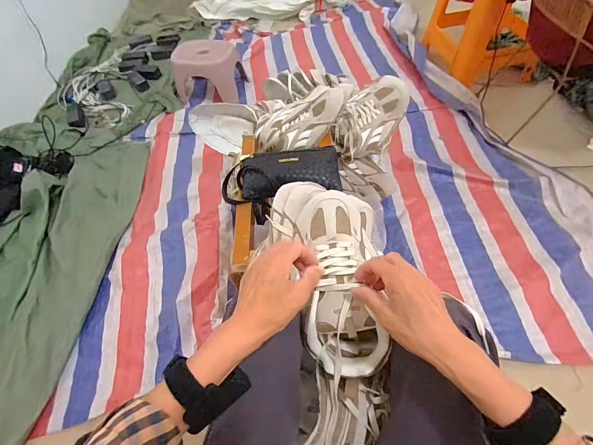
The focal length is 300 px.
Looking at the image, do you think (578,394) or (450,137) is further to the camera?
(450,137)

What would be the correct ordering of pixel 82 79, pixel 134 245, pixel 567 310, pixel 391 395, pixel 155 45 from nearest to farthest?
pixel 391 395 < pixel 567 310 < pixel 134 245 < pixel 82 79 < pixel 155 45

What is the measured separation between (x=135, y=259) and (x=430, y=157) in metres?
1.055

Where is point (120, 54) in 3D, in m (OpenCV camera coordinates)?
(-0.953, -0.913, 1.644)

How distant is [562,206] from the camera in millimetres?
944

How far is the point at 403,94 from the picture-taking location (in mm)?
771

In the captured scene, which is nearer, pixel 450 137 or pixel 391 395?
pixel 391 395

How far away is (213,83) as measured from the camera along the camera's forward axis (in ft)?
4.397

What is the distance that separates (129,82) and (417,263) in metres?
1.534

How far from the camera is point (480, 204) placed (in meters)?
1.012

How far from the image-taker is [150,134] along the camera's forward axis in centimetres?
128.4

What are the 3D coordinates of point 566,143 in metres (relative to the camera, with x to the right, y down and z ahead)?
(1.167, -0.342, 1.309)

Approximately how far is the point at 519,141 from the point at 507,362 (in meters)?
1.274

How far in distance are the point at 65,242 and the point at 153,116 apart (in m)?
0.655

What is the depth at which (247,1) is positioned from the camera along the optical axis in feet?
6.032

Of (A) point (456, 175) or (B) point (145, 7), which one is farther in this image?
(B) point (145, 7)

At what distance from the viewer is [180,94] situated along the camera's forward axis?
1.345 metres

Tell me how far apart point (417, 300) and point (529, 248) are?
808mm

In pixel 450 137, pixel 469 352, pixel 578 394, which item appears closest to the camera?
pixel 469 352

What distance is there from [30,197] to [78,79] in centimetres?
80.7

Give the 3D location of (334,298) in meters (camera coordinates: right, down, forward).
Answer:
(0.050, 0.099, 0.393)

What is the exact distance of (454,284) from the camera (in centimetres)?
83.6

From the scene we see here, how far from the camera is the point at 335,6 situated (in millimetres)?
1753
